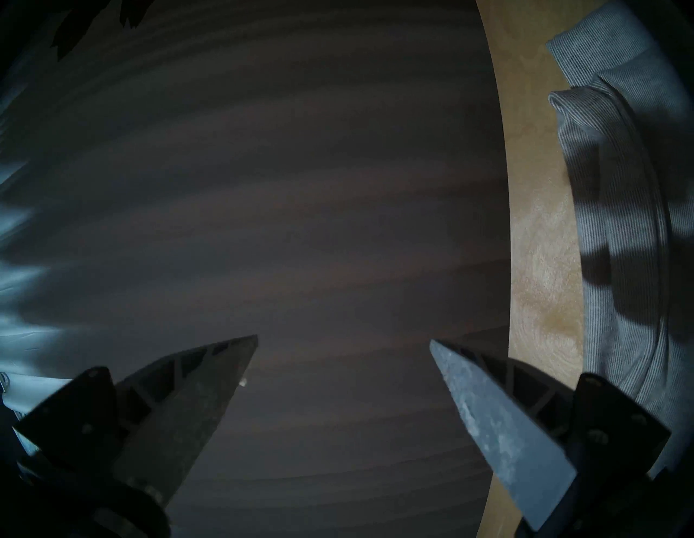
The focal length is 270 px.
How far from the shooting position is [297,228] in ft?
2.240

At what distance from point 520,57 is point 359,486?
3.960 ft

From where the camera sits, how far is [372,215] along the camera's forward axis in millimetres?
692

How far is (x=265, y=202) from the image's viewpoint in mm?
666

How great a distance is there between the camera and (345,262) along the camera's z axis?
27.93 inches

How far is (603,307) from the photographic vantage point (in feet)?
0.359

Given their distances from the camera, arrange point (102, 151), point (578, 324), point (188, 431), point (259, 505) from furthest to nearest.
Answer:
point (259, 505) > point (102, 151) > point (578, 324) > point (188, 431)

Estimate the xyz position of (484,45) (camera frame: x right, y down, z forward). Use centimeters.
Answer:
(40.6, -63.5, 63.1)

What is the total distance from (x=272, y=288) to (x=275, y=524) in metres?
1.032

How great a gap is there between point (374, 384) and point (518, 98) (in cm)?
78.8

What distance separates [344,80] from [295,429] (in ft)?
3.365

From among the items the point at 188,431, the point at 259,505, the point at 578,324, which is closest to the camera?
the point at 188,431

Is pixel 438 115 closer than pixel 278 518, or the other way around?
pixel 438 115

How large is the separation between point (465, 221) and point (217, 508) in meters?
1.409

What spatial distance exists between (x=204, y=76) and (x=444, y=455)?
1.425 metres

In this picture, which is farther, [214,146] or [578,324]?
[214,146]

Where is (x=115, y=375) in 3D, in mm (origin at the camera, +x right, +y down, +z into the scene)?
(-748, 356, 737)

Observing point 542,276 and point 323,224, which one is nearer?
point 542,276

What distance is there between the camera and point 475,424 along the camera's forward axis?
0.077 m

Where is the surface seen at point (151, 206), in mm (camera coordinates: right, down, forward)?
(-513, -163, 651)

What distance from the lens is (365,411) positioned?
2.652ft

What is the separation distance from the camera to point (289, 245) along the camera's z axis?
68.9 cm

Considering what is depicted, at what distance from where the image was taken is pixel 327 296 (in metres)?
0.723
